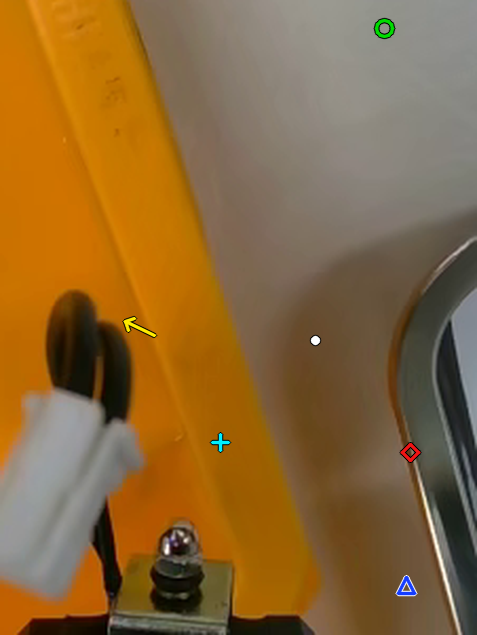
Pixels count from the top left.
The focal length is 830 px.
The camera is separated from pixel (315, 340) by twenty-four centimetres.
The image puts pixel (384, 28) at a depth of twenty-one centimetres.
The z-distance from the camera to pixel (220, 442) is seventeen centimetres.
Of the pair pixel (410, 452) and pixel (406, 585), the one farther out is pixel (406, 585).
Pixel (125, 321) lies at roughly twenty-three centimetres from the camera.
